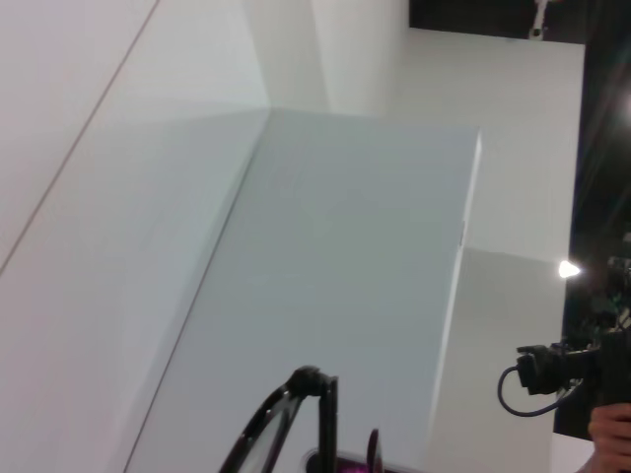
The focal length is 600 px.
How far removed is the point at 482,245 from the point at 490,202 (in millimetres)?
187

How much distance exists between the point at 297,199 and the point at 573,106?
1.775 m

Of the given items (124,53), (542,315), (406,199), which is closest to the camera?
(124,53)

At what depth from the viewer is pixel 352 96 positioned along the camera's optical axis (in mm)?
1877

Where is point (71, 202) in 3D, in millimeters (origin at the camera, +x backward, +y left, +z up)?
(-642, 252, 39)

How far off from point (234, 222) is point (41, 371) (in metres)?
0.440

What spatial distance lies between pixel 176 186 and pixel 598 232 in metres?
4.478

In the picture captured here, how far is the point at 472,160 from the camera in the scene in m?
1.031

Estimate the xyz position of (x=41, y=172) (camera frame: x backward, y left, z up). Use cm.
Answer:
(-59.4, 26.2, 6.5)

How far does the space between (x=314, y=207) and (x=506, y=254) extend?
1.262 metres

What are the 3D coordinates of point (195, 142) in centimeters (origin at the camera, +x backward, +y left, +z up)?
(-88.7, 16.7, 14.3)

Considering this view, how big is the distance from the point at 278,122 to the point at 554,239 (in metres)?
1.336

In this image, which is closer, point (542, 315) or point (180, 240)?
point (180, 240)

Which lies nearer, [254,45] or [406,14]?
[254,45]

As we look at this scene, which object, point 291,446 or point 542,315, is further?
point 542,315

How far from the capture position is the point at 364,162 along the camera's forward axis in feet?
3.453

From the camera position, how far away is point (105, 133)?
681 mm

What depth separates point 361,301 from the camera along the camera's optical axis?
907 millimetres

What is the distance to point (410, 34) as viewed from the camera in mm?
2679

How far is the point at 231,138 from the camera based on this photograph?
1004 millimetres

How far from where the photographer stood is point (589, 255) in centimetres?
460.9

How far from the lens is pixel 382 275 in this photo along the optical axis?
3.039 feet

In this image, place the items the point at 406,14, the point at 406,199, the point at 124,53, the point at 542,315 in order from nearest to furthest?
1. the point at 124,53
2. the point at 406,199
3. the point at 542,315
4. the point at 406,14
